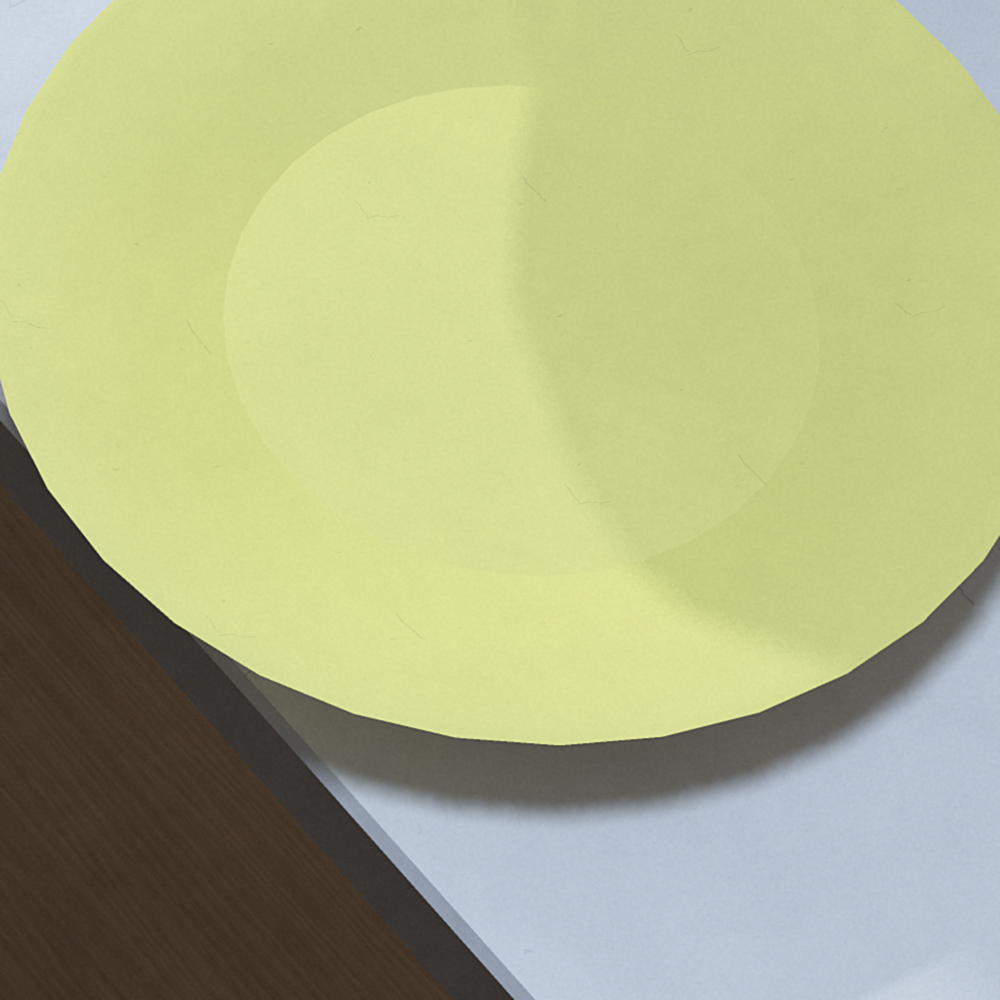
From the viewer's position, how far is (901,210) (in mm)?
548

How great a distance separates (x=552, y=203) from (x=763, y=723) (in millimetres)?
114

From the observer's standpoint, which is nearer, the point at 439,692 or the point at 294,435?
the point at 439,692

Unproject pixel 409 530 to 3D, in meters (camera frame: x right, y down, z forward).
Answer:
(-0.016, 0.005, 0.512)

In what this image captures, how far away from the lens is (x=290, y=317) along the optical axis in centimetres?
53.5

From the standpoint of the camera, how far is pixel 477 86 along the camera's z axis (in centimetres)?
56.7

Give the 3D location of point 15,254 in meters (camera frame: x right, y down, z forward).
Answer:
(-0.087, -0.044, 0.517)

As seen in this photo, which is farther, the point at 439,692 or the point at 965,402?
the point at 965,402

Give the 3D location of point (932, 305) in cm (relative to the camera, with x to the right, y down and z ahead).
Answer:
(8.0, -3.6, 53.6)

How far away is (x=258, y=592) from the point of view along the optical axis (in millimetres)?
490

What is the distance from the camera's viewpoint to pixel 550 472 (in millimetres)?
521

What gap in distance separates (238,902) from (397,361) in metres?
0.78

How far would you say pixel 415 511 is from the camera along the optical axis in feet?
1.69

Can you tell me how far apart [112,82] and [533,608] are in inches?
5.18

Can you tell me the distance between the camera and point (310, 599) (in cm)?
49.3

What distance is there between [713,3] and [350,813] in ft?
0.60

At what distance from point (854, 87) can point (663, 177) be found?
0.04 m

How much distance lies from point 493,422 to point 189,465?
5.7 centimetres

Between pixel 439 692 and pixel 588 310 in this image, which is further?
pixel 588 310

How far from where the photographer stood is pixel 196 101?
54.9 centimetres

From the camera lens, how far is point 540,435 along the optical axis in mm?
525
